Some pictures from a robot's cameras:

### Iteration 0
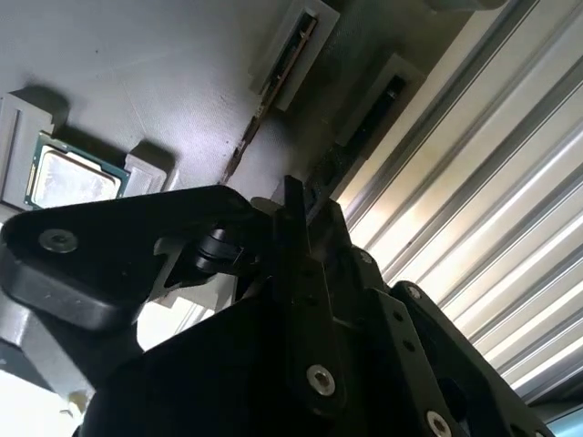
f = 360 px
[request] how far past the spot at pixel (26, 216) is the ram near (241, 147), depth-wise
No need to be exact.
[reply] 8 cm
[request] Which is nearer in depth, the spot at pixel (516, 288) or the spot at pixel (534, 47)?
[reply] The spot at pixel (534, 47)
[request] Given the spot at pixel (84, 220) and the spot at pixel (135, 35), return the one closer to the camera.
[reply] The spot at pixel (84, 220)
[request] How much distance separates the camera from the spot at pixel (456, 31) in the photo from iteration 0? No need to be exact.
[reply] 14 cm

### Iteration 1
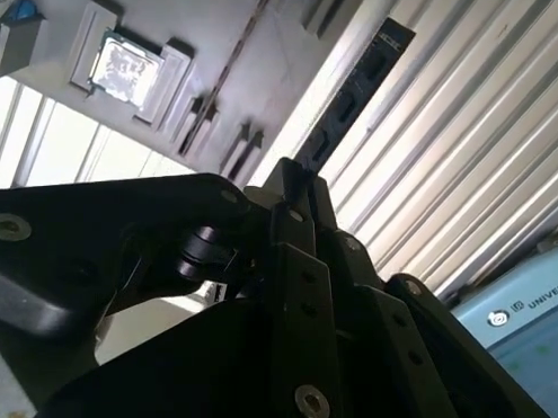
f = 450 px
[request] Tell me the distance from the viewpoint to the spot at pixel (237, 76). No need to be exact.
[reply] 28 cm
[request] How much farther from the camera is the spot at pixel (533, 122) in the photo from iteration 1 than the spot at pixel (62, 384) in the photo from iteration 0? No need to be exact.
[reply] 24 cm
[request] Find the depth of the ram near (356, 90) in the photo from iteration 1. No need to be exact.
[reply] 14 cm

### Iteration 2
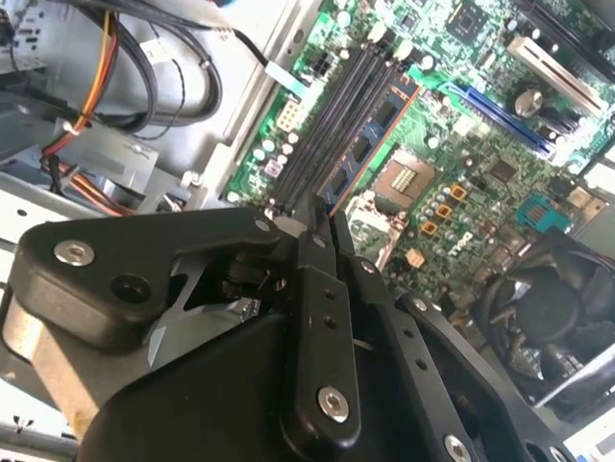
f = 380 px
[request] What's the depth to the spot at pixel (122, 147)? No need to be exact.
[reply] 24 cm

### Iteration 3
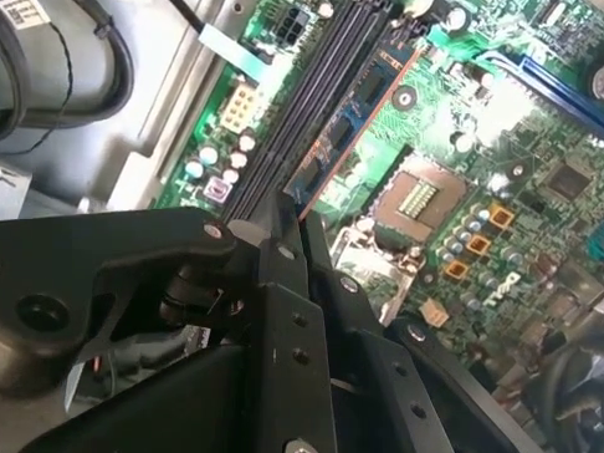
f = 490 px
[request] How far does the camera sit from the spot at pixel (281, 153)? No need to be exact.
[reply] 23 cm
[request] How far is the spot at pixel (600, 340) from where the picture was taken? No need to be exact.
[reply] 25 cm
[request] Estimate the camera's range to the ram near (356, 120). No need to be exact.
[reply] 23 cm

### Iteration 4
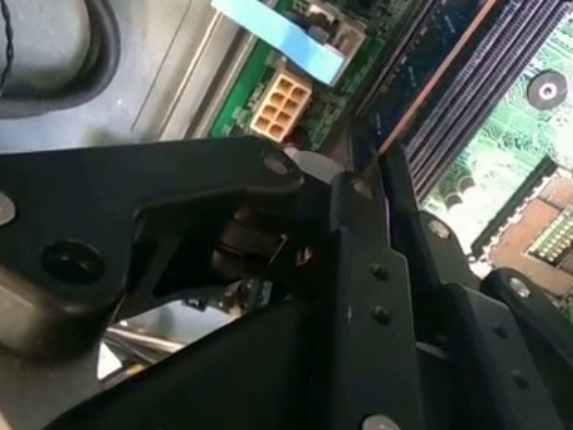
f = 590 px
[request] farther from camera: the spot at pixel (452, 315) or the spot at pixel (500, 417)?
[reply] The spot at pixel (452, 315)
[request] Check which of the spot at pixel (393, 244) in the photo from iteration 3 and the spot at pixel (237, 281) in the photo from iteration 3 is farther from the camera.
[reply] The spot at pixel (393, 244) in the photo from iteration 3

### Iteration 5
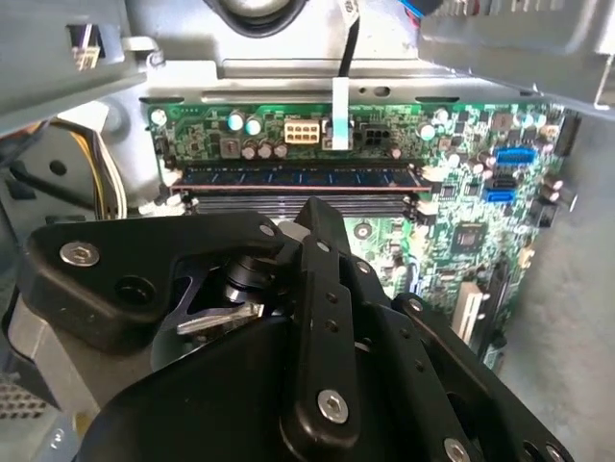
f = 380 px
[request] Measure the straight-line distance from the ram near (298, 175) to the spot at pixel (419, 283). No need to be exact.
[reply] 12 cm
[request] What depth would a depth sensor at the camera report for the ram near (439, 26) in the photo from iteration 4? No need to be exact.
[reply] 15 cm
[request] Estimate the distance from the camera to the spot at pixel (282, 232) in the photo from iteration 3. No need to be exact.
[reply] 13 cm
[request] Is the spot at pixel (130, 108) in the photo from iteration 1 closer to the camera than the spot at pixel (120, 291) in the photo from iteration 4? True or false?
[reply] False
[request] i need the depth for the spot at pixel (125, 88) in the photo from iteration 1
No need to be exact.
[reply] 28 cm
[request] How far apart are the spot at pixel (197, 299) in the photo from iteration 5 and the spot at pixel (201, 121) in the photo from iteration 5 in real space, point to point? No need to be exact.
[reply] 14 cm
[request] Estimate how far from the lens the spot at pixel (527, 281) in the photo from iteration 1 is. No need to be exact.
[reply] 34 cm
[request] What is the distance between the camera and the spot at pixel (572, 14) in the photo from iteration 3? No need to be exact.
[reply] 23 cm
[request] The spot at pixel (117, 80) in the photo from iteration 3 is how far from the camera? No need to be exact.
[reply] 22 cm
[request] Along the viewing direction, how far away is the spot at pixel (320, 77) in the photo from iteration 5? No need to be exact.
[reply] 21 cm
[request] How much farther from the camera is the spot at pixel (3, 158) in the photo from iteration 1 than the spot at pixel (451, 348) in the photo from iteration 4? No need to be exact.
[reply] 23 cm
